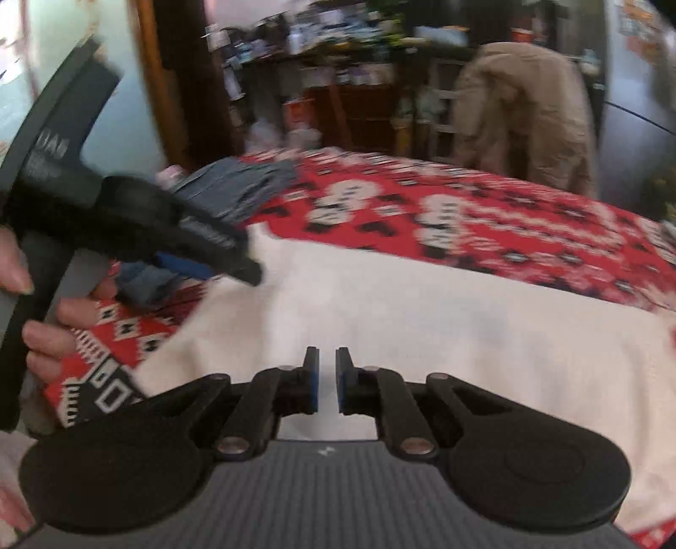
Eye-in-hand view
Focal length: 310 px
[INFO] depth reading for point (297, 195): 0.42 m
[INFO] distance from camera to point (347, 292): 0.24 m
[INFO] range to point (546, 178): 0.83 m
[INFO] distance point (205, 144) to point (129, 149): 0.87 m
